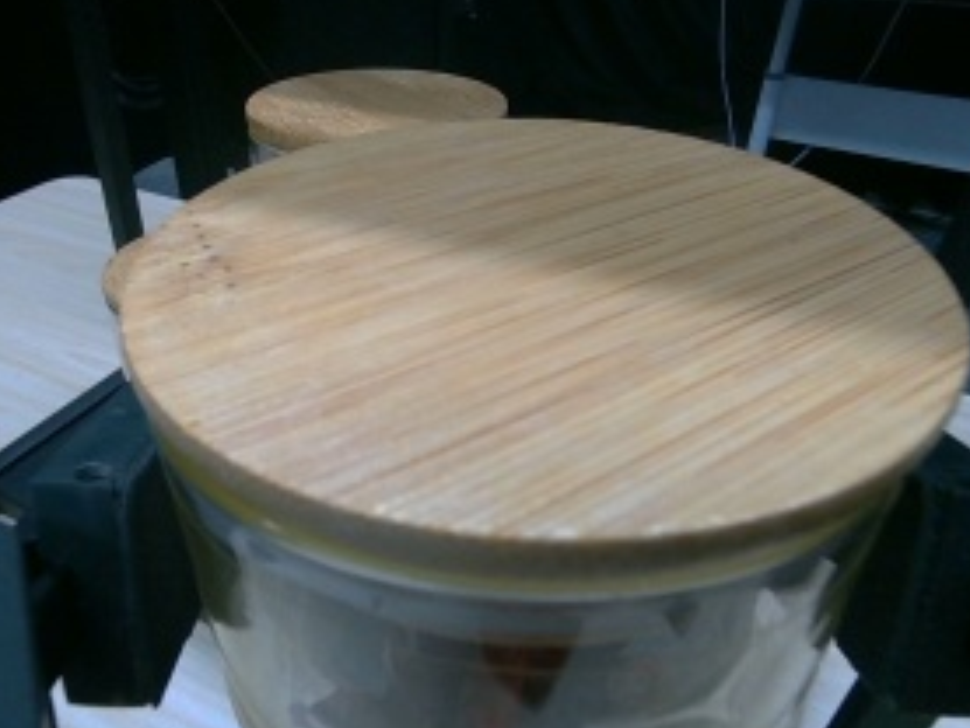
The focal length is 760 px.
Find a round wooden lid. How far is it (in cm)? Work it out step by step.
Location: (544, 355)
Opposite edges: (127, 355), (968, 355)
Size in pixels = 968 - 127 = 841 px
Actual size: about 6.8 cm
Depth = focal length * actual size / size in pixels = 760 * 6.8 / 841 = 6.1 cm
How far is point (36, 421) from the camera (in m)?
0.352
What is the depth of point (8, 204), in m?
0.552
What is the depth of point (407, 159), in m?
0.096
